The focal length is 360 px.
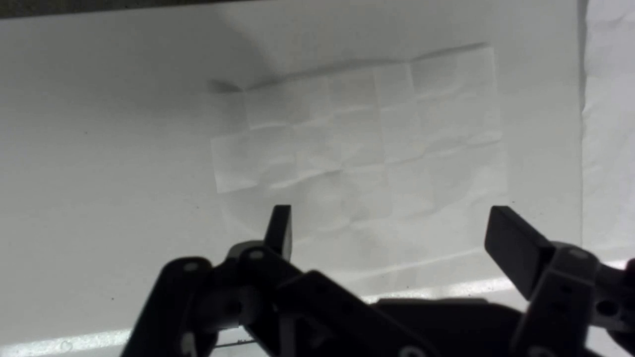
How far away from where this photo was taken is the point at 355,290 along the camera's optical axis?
233 mm

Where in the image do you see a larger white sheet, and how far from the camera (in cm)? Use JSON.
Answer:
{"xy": [610, 149], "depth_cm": 23.2}

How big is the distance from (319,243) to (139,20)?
0.164 meters

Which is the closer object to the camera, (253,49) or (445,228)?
(253,49)

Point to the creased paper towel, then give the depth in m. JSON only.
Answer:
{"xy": [357, 138], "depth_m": 0.220}

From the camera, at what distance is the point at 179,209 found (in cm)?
21.7

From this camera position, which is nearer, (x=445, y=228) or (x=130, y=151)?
(x=130, y=151)

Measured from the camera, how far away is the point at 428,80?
0.218 m

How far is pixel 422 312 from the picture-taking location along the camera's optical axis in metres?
0.090

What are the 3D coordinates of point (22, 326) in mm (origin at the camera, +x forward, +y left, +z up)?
(218, 177, -87)

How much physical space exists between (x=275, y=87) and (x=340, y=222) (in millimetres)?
91

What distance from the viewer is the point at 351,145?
0.220m

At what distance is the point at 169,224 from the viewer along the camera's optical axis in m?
0.217

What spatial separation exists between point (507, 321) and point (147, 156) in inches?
7.72

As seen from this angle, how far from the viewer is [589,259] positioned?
109 millimetres

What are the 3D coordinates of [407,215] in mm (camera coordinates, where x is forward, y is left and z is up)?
(229, -56, -22)

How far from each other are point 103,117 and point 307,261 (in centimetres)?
14.5

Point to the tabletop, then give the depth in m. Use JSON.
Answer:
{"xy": [98, 198], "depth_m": 0.211}

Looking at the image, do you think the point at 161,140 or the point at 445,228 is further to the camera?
the point at 445,228

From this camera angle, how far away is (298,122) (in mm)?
216
